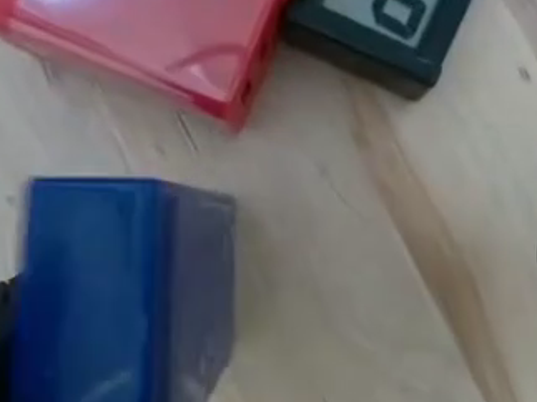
1. I need to center on the dark blue block located at (120, 309). Shift left or right?
1: left
2: right
1: left
